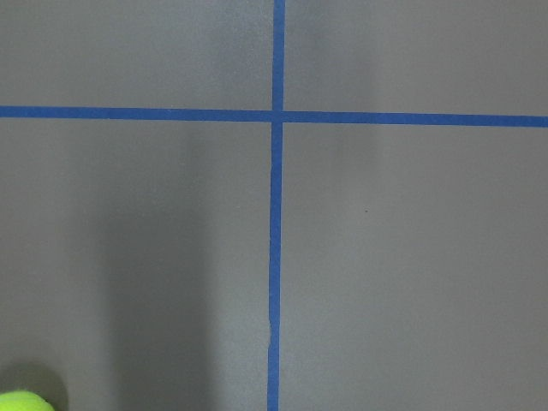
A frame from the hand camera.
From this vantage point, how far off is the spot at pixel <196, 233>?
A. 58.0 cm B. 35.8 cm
B
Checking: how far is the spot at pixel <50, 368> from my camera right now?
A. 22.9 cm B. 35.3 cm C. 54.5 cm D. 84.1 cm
B
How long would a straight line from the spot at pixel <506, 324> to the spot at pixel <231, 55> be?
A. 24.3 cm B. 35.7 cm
B
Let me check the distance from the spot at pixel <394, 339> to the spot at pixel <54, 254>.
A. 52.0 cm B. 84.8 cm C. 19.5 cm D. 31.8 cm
D
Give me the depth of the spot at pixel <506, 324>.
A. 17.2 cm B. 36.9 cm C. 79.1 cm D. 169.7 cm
B
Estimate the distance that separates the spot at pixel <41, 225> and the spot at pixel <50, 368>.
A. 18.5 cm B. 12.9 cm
B
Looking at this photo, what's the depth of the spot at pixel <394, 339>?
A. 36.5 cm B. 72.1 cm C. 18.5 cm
A
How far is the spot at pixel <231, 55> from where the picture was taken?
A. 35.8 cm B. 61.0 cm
A
